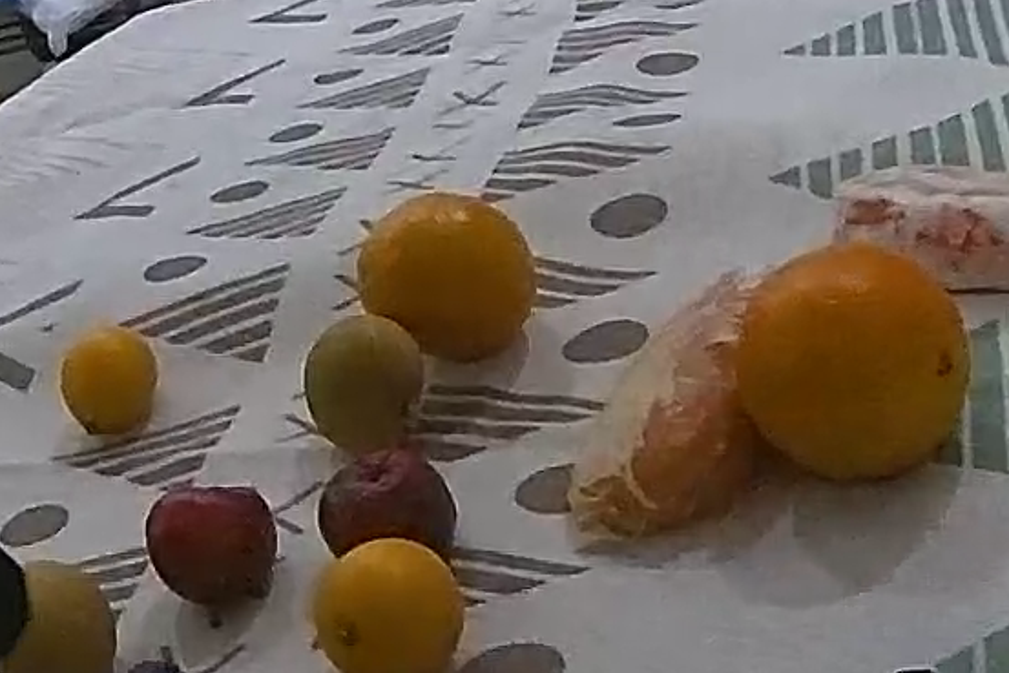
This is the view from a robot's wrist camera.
Swinging the camera to the right, is the small orange at column 852, row 352 lost from view earlier or later than the middle of the current shot?
a. earlier b. later
b
To set a cup down right next to the small orange at column 852, row 352, which side of the image should it go on, right or left?
a. left b. right
b
